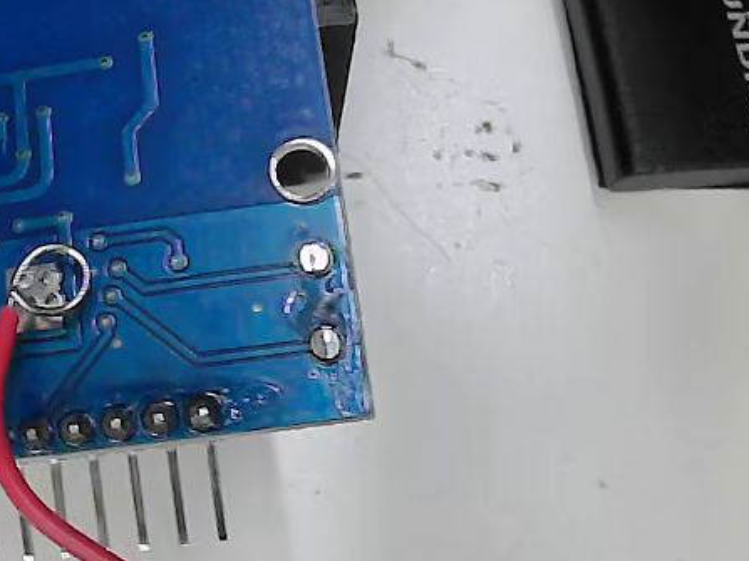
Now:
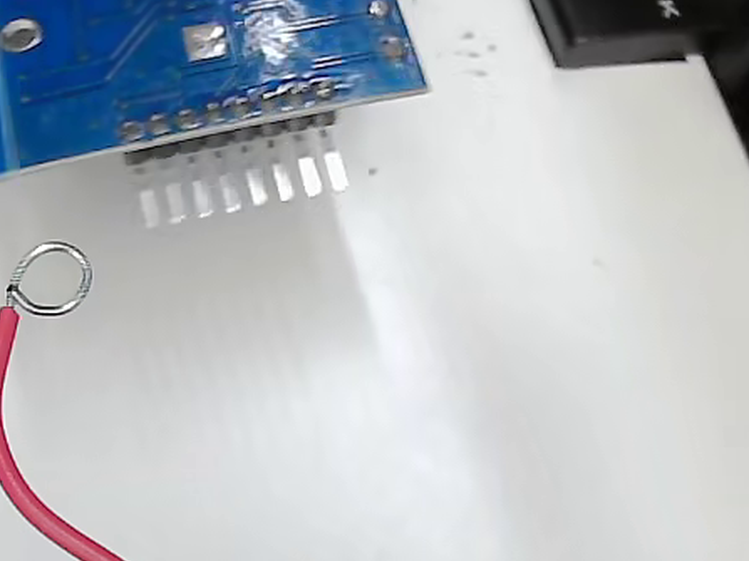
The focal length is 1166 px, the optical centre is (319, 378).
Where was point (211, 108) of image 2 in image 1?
[35, 426]
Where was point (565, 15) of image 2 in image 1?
[624, 125]
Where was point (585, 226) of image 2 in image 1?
[601, 430]
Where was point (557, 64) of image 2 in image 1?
[603, 184]
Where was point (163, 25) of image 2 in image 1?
out of view
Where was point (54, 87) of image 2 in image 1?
out of view
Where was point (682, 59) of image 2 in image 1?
out of view
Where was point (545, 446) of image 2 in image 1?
out of view
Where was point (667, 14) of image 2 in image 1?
out of view
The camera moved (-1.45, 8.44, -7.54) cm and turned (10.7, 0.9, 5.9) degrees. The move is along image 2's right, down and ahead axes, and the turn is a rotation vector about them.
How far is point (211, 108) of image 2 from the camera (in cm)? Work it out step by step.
In image 1: (35, 426)
Lens distortion: too large to triangulate
Estimated depth ≈ 20.8 cm
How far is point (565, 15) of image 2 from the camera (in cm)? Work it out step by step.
In image 1: (624, 125)
Lens distortion: too large to triangulate
Estimated depth ≈ 29.4 cm
